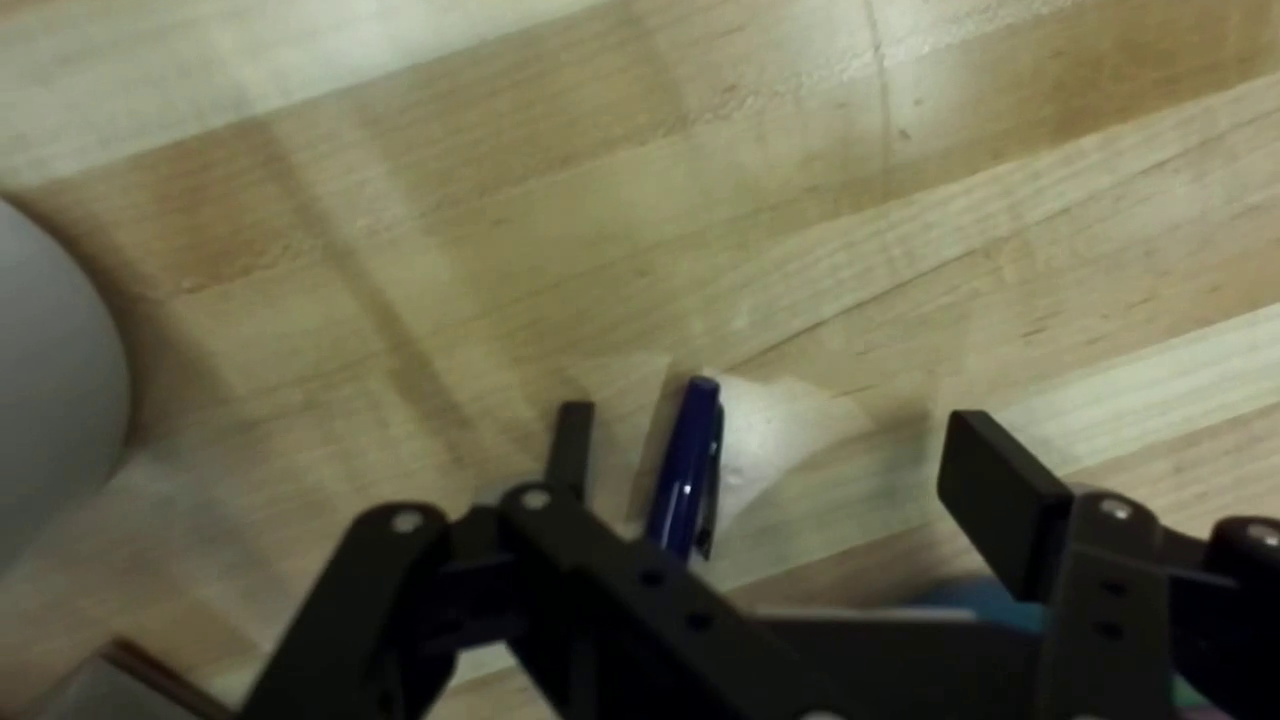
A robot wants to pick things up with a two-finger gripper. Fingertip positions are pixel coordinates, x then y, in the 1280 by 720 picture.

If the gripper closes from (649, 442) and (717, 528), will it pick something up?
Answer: No

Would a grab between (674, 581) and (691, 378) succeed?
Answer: No

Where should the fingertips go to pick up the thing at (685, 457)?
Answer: [[575, 488], [788, 467]]

